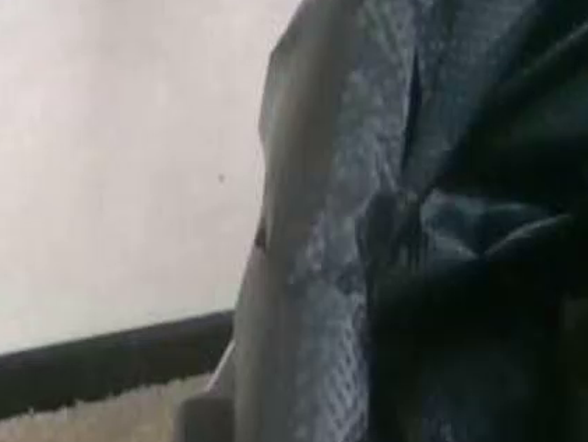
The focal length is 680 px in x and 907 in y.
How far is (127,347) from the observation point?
1.877ft

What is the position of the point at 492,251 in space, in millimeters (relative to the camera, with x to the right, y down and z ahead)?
(48, 6, 173)

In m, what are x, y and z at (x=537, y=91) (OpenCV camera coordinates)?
(0.052, -0.020, 0.156)

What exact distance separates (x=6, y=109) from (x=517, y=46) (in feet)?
1.202

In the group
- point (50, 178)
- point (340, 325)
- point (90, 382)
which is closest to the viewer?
point (340, 325)

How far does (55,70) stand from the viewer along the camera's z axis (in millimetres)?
423

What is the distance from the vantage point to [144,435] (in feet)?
1.884

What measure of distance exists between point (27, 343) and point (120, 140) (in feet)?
0.543

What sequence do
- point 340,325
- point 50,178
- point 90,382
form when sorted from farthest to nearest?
point 90,382
point 50,178
point 340,325

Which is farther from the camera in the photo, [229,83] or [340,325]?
[229,83]

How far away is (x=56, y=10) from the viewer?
1.326ft

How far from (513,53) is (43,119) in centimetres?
36.6

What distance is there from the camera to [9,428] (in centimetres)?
55.3

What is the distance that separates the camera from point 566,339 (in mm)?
190

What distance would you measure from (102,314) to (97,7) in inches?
8.19

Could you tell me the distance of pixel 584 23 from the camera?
0.490 ft

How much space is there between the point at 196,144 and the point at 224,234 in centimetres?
7.7

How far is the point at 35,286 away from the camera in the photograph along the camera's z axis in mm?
506

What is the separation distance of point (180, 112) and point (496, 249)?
0.335m

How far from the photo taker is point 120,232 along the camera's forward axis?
1.676 feet

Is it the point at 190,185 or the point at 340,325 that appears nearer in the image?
the point at 340,325

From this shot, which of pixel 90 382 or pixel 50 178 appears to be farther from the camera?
pixel 90 382

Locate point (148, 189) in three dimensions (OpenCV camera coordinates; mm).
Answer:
(-108, -17, 499)
